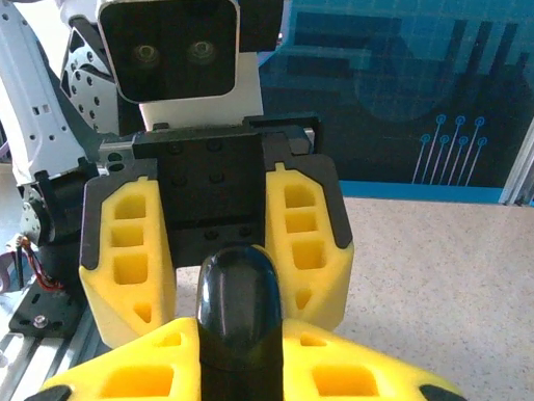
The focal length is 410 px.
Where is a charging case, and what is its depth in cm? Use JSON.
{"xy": [237, 296], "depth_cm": 8.8}
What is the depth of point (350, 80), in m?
0.718
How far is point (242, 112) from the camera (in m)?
0.179
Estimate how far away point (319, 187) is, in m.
0.146
